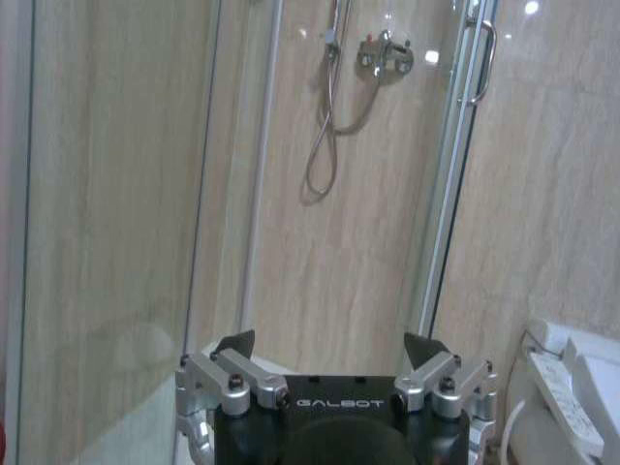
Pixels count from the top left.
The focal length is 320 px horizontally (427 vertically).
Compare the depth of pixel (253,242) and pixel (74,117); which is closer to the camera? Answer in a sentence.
Between pixel (74,117) and pixel (253,242), the nearer to the camera turns out to be pixel (74,117).
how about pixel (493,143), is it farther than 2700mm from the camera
No
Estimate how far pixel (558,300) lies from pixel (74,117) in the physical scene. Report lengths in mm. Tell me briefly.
Measured in 3D, the distance from pixel (74,117) to pixel (558,300) is 1511mm.
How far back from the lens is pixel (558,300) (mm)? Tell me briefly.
Pixel (558,300) is at a depth of 1164mm.
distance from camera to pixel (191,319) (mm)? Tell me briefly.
In camera coordinates, pixel (191,319) has a depth of 1228mm.
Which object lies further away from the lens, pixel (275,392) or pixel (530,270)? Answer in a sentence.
Between pixel (275,392) and pixel (530,270), the object deeper in the scene is pixel (530,270).
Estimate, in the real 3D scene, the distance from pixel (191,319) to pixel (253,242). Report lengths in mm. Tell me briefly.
The estimated distance from pixel (253,242) to pixel (191,319) is 337mm.
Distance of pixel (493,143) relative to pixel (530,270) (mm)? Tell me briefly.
The distance separating pixel (530,270) and pixel (493,143) is roughly 380mm.
